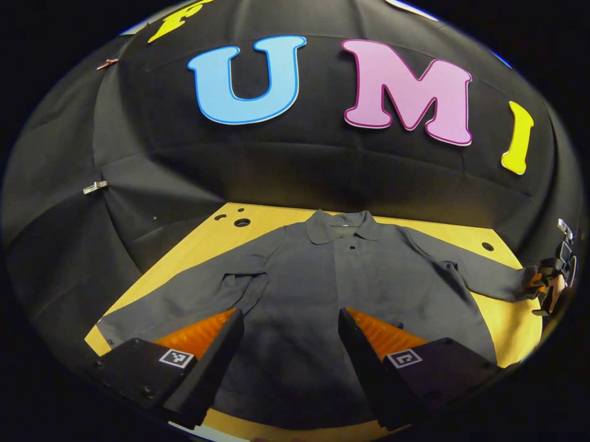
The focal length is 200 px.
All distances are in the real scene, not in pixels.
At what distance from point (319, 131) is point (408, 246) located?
0.41m

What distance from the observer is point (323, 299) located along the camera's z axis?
1.090ft

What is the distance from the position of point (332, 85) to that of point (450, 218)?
0.59 meters

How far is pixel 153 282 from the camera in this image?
0.36m

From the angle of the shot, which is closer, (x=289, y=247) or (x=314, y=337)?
(x=314, y=337)

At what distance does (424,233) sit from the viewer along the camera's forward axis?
0.50m

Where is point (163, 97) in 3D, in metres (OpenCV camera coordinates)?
(-0.429, -0.473, 0.413)

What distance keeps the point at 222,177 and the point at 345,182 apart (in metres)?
0.40

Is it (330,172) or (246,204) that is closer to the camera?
(330,172)

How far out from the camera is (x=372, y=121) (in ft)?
1.28

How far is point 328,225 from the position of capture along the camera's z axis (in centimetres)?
57.0

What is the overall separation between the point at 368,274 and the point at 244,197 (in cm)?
49.9

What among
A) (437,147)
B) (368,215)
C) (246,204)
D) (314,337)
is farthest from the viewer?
(246,204)

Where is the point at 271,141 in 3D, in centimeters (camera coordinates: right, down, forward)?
(-6.3, -24.7, 49.5)

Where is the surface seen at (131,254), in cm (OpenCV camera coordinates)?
(-65.0, 14.7, 57.5)

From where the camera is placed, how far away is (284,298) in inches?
13.37

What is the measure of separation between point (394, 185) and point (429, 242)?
214mm

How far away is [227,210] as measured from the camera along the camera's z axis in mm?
705

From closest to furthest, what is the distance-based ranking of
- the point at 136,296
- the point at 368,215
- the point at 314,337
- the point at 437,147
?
1. the point at 314,337
2. the point at 136,296
3. the point at 437,147
4. the point at 368,215

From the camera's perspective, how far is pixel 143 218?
24.18 inches

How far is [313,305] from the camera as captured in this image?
1.054 ft

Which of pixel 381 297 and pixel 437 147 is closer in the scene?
pixel 381 297

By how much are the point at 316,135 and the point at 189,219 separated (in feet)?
2.00
